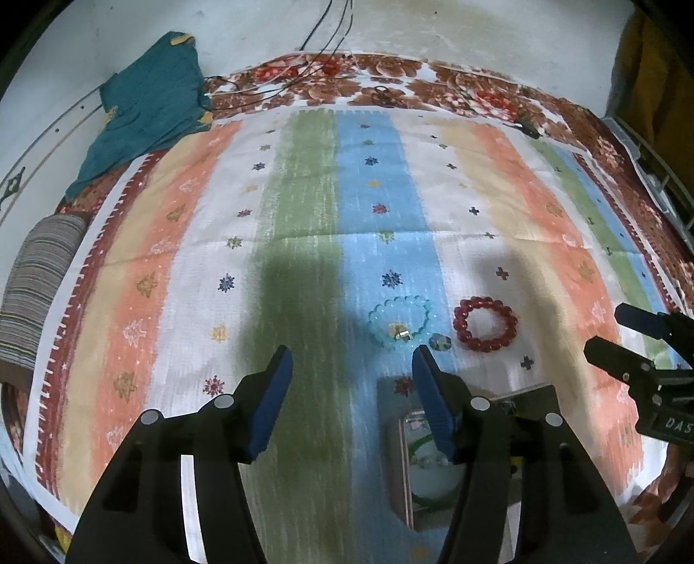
So how far away from us is the point at <476, 155> in this picture?

Approx. 17.4 in

So how far away from us is the point at <314, 455> in this picture?

Approx. 7.7 in

So how far away from us is the point at <455, 273> in this picture?

Approx. 11.6 in

So how far away from us is the point at <345, 148> in this picture?

Approx. 16.8 in

So how far away from us is the point at <492, 465> in this picture?

Approx. 1.9 in

So how far away from us is the point at <446, 398> in this picture?

Approx. 3.1 in

